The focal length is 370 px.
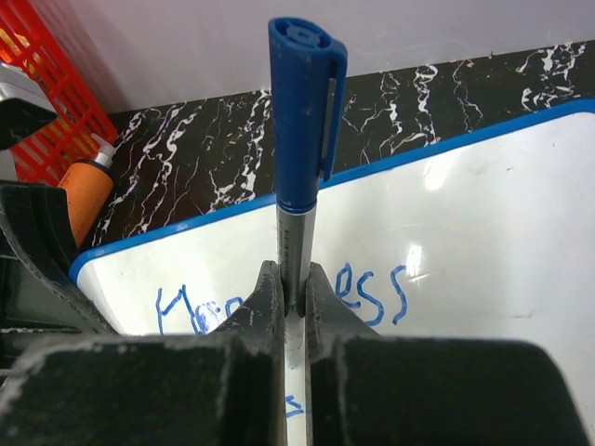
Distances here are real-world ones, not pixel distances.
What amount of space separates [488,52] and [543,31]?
0.182ft

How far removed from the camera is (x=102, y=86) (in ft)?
1.93

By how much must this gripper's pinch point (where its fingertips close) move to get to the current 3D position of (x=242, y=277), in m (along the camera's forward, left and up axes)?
(0.042, 0.029, -0.007)

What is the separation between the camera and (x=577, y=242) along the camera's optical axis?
162mm

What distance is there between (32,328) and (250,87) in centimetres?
44.0

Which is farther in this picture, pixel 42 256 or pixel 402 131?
pixel 402 131

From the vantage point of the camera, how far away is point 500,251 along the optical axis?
0.17 meters

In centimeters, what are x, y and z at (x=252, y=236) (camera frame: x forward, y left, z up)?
(18.8, 2.5, -0.5)

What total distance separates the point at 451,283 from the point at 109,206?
455 mm

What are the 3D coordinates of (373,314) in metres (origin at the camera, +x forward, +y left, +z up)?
(0.180, -0.036, -0.043)

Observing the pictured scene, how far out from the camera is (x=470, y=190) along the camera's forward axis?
0.17m

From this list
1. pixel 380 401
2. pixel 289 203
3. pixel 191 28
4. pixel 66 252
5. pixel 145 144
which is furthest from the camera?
pixel 145 144

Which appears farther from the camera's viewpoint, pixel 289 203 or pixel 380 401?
pixel 289 203

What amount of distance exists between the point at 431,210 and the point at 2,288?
8.81 inches

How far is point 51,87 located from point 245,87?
0.25 metres

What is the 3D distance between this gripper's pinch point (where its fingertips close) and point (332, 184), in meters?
0.05

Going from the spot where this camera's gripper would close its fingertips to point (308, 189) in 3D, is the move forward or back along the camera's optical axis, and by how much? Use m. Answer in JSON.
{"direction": "back", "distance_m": 0.061}

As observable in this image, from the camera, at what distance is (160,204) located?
17.95 inches

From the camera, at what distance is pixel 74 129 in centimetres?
49.4

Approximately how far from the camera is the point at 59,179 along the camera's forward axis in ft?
1.58

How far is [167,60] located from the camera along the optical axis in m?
0.52

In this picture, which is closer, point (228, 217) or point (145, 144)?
point (228, 217)

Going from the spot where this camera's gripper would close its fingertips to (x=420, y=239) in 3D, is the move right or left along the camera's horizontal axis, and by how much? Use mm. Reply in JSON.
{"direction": "right", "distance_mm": 59}

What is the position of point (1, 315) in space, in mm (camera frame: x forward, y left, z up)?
(193, 160, -47)

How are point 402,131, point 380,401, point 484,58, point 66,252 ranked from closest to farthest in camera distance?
point 380,401 → point 66,252 → point 402,131 → point 484,58

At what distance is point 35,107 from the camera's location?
19.4cm

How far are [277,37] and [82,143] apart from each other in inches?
21.45
